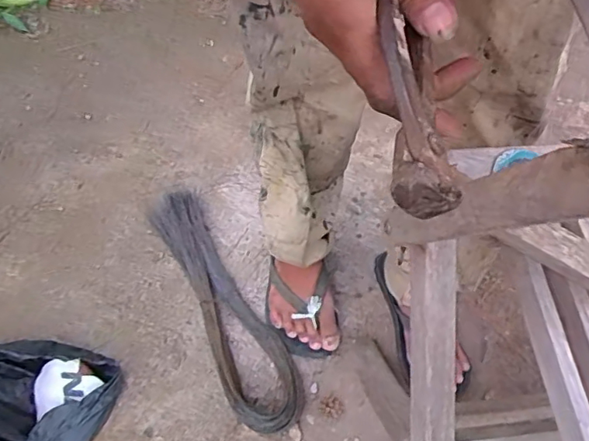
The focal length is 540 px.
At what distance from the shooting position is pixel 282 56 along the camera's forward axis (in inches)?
20.86

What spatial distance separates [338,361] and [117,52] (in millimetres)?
865

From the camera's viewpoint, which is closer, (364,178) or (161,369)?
(161,369)

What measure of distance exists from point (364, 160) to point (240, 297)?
39.3cm

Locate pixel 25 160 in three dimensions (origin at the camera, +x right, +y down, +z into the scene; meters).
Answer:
(-0.515, -0.115, 1.023)

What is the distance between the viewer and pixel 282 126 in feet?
2.09

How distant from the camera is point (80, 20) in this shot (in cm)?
128.5

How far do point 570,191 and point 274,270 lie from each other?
0.69 metres

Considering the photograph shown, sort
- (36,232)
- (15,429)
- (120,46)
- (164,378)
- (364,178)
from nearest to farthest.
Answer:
(15,429)
(164,378)
(36,232)
(364,178)
(120,46)

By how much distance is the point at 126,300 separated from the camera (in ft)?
2.85

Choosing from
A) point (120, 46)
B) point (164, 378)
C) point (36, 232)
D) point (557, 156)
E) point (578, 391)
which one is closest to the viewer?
point (557, 156)

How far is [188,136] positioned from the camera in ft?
3.62

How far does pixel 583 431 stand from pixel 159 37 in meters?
1.19

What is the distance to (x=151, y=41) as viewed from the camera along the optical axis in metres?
1.27

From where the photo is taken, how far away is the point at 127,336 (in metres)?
0.83

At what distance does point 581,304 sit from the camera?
17.03 inches

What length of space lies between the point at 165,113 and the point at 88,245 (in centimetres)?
34.8

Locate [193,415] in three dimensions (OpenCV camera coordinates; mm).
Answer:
(-145, 280, 783)

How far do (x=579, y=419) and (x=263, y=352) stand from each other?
525 millimetres

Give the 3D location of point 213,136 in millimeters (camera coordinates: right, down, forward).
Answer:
(-169, -173, 1106)

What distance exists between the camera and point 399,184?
20.8cm

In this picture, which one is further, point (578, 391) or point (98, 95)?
point (98, 95)

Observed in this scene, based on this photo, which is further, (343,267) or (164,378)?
(343,267)
